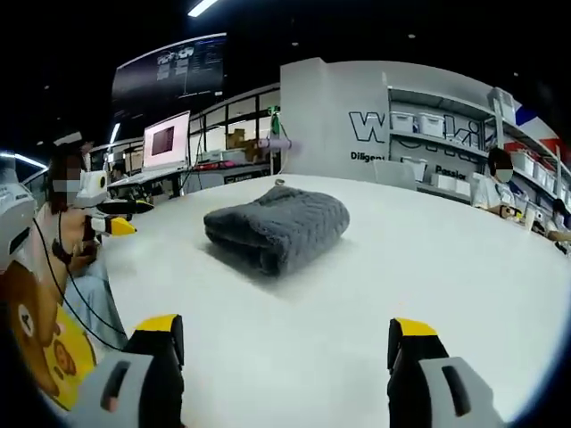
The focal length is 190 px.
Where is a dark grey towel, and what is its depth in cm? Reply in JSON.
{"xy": [280, 231], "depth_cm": 20.5}
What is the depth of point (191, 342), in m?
0.133
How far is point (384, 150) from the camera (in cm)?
221.5
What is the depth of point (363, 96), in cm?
205.4
